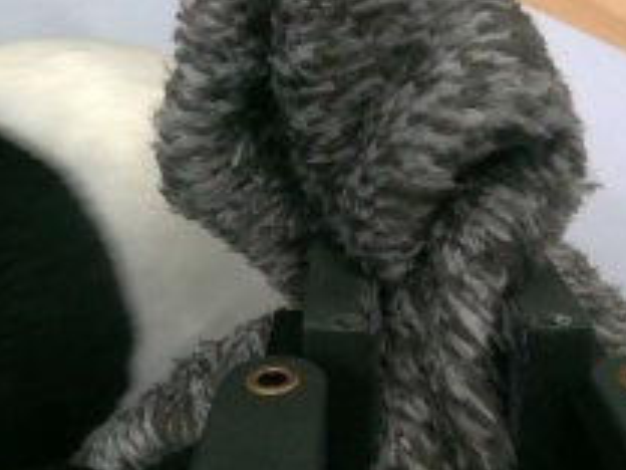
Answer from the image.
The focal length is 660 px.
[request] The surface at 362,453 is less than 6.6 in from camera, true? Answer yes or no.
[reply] yes
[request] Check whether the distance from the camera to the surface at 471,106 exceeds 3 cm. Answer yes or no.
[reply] yes
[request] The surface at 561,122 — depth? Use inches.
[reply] Maybe 3.3 in.
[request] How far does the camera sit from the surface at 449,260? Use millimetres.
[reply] Maybe 85 mm.
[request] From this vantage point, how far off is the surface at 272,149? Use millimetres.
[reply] Roughly 99 mm from the viewpoint.
